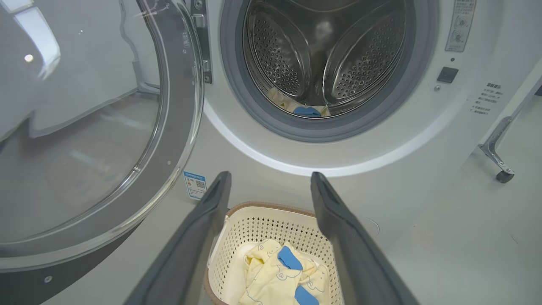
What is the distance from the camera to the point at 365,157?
1.370ft

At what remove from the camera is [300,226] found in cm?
51.0

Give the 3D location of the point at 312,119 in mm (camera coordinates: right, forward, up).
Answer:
(87, 434, 57)

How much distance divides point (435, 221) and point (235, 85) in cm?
75.8

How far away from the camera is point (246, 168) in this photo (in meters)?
0.497

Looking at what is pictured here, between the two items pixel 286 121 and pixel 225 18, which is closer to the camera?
pixel 225 18

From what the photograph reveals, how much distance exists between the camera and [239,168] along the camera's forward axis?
1.650ft

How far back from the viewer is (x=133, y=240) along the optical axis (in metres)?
0.546

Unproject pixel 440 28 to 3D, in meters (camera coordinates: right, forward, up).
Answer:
(0.234, 0.275, 0.163)

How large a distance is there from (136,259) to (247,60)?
55.0 centimetres

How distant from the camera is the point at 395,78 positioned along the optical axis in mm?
334

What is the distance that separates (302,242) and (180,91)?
1.513 feet

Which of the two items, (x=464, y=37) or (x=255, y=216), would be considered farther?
(x=255, y=216)

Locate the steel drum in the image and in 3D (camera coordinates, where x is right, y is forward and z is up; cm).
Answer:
(321, 63), at (10.2, 41.4, 16.5)

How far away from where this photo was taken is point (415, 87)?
1.076 ft

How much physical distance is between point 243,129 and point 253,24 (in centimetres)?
20.7

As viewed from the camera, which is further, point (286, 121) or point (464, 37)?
point (286, 121)

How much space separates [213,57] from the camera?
377 millimetres
